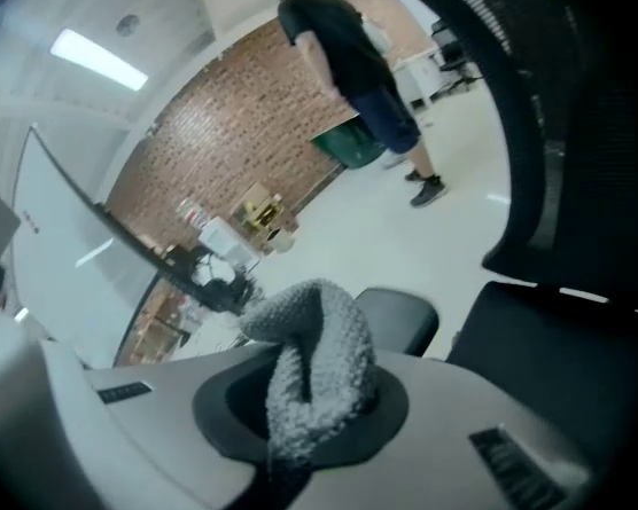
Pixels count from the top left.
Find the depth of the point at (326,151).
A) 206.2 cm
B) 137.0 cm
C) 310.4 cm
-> A
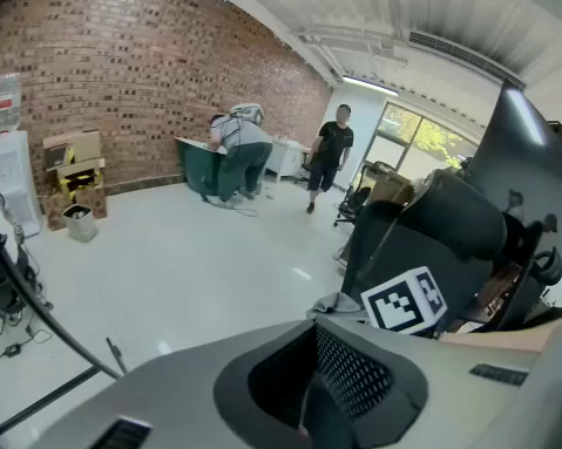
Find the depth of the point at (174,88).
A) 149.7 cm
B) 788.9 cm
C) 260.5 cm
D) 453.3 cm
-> A
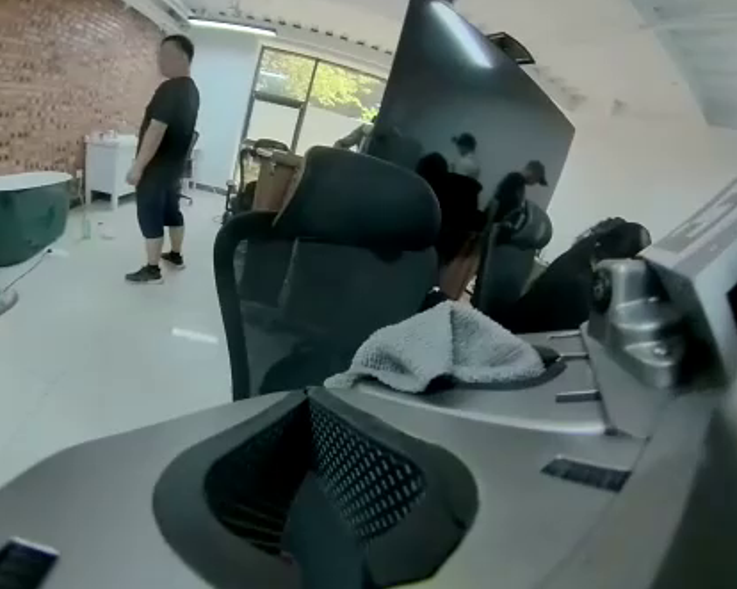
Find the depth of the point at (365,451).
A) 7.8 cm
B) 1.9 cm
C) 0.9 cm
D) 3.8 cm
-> A
